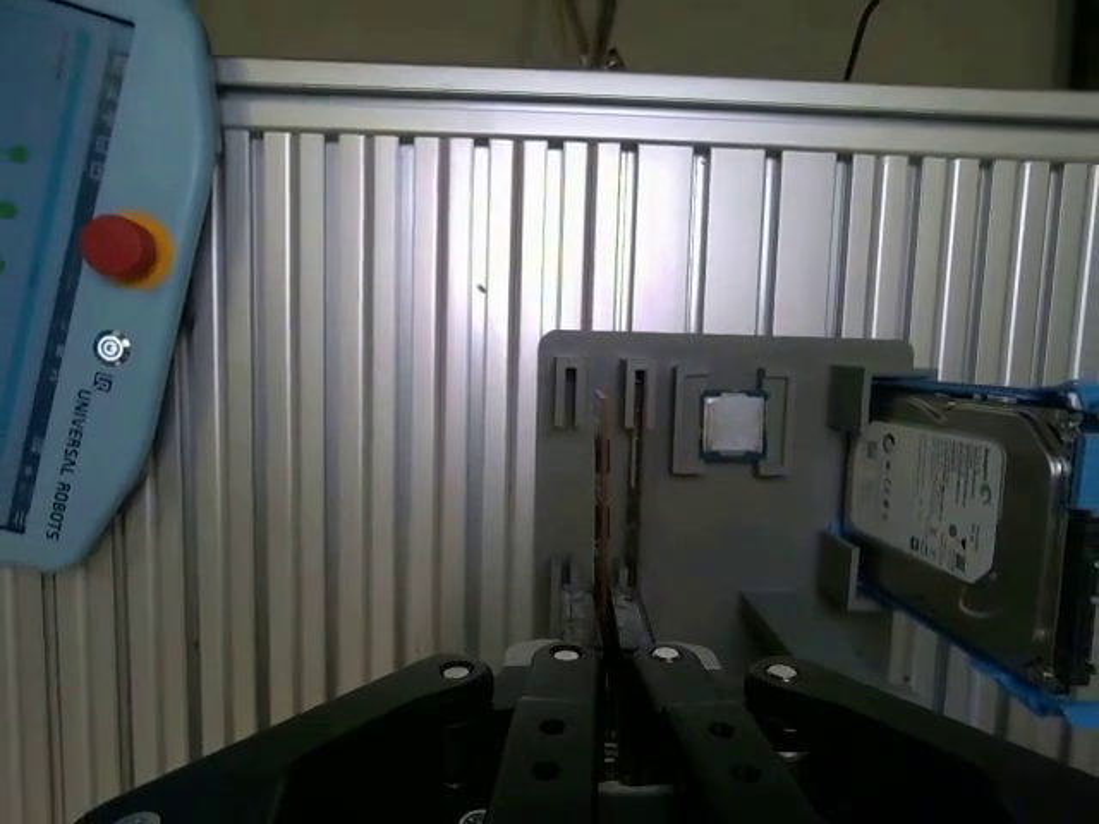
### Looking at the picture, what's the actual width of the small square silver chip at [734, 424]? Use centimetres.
3.3

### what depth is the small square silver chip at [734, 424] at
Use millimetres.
358

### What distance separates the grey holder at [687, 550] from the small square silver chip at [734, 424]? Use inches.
2.9

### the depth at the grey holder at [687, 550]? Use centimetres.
37.6

